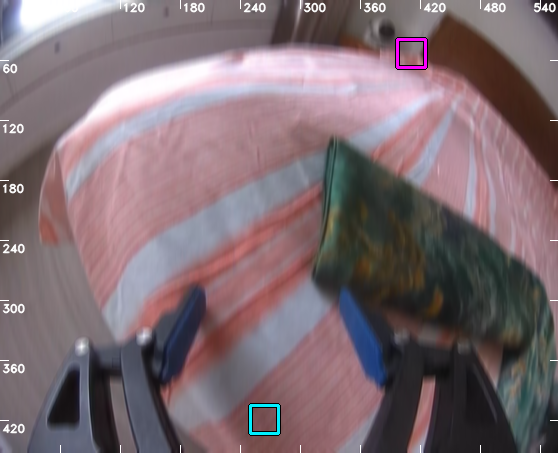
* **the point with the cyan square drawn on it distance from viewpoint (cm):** 9.6
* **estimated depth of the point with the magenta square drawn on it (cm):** 119.1
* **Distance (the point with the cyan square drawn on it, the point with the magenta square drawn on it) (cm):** 208.3
